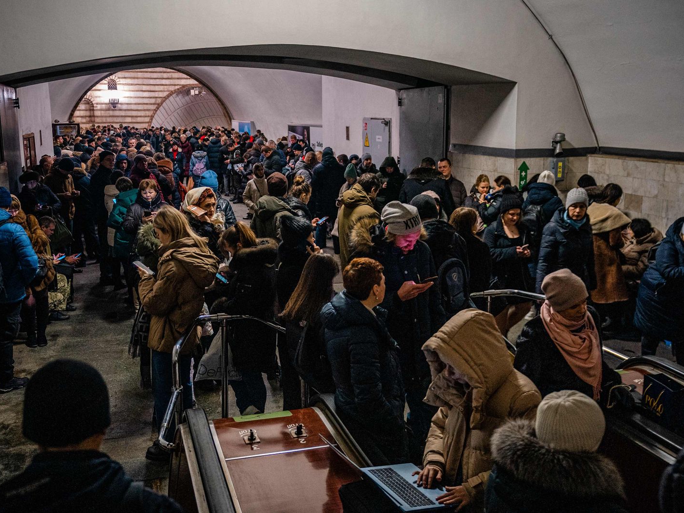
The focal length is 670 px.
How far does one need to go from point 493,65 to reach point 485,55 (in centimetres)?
20

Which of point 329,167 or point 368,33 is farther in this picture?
point 329,167

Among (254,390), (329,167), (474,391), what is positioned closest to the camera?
(474,391)

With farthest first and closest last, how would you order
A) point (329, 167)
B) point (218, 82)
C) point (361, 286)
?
point (218, 82) → point (329, 167) → point (361, 286)

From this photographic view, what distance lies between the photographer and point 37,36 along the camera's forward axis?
8.00m

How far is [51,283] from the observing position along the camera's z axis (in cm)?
731

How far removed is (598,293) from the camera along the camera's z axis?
7.14 m

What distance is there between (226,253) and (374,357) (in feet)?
9.08

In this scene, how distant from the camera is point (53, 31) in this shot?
8.06 metres

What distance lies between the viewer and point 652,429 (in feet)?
10.9

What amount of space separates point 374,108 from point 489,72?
663 cm

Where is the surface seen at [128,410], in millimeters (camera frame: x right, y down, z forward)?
(-1864, 1341, 5851)

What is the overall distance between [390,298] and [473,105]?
6.92 m

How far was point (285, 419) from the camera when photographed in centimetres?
394

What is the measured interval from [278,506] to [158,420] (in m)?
2.41

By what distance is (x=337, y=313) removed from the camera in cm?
345

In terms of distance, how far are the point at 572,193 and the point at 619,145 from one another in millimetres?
3953

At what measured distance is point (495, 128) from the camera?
33.5 ft

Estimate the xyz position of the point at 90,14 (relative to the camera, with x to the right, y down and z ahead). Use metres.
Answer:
(-3.06, -2.94, 8.15)

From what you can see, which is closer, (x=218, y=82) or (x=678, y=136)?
(x=678, y=136)

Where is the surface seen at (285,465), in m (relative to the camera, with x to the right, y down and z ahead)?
(-0.29, 1.07, 3.43)

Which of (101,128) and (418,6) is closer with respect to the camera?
(418,6)

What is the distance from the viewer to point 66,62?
27.0ft
